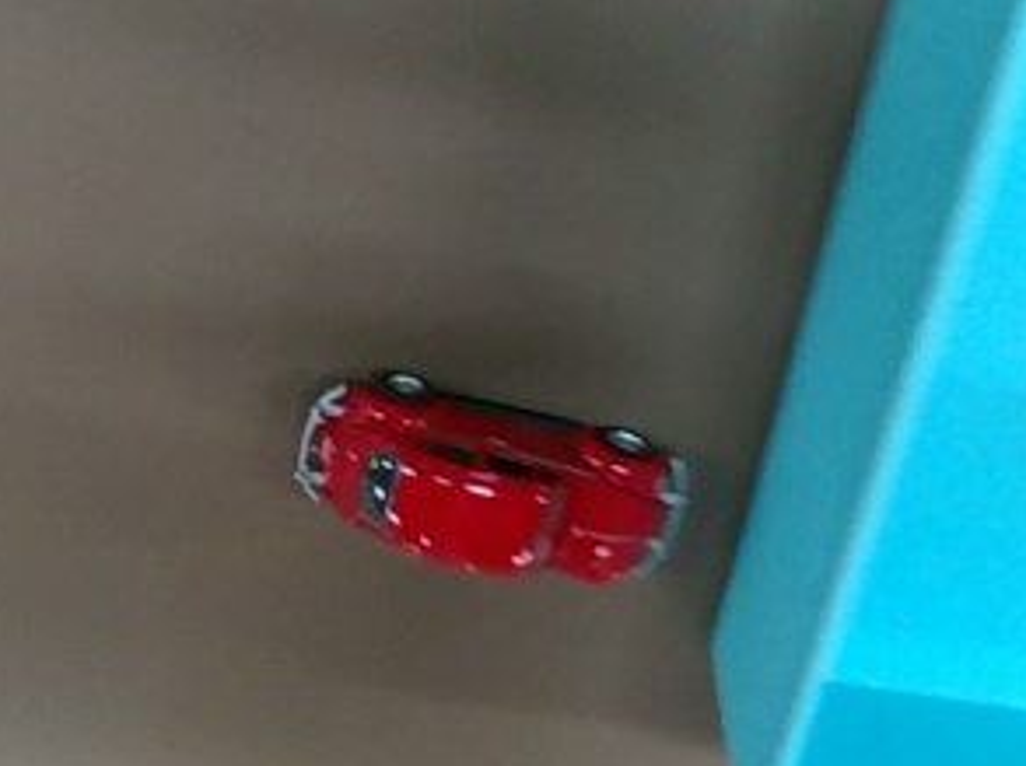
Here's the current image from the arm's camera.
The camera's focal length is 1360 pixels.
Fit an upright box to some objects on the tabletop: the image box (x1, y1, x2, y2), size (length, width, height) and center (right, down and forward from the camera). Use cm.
- red toy car: [298, 371, 690, 584], [10.8, 3.6, 5.4], [-0.8, 2.5, 40.0] cm

